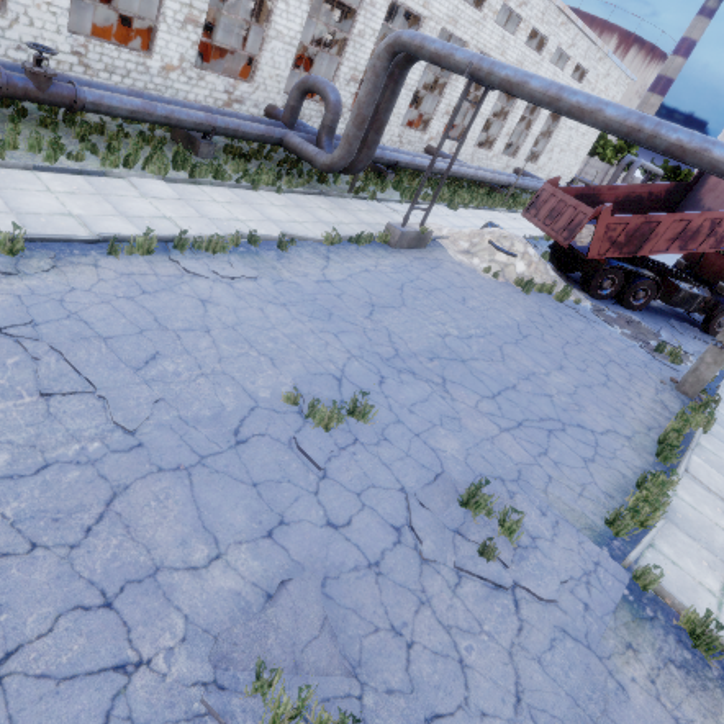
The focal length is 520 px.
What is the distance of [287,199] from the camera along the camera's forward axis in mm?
15052

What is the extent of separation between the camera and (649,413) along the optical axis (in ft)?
40.4

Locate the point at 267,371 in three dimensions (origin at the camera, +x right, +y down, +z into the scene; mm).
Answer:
(-1413, 99, 7653)

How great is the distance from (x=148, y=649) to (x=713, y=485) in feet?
33.5

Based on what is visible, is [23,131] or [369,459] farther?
[23,131]

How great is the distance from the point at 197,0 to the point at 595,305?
55.5ft

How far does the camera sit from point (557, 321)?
50.4 feet

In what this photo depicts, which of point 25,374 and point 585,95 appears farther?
point 585,95

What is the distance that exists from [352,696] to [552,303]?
14339mm

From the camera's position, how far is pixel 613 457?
32.4ft

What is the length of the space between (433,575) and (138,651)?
307 centimetres

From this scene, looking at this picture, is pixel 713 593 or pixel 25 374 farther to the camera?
pixel 713 593

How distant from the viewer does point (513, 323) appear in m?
13.7

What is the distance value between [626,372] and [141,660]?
43.2 ft

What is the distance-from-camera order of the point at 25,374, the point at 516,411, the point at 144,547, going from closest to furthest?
the point at 144,547 → the point at 25,374 → the point at 516,411

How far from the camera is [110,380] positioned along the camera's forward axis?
20.0 ft

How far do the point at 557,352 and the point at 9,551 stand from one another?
11925mm

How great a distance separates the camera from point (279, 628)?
4.60 meters

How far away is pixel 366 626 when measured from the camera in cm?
509

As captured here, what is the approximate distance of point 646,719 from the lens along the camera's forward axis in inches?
223

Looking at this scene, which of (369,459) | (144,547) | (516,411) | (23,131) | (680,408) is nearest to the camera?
(144,547)

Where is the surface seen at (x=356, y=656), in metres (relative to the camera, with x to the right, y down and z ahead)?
(-0.08, 2.51, 4.83)

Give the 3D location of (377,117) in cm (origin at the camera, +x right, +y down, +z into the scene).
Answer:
(44, -766, 1573)
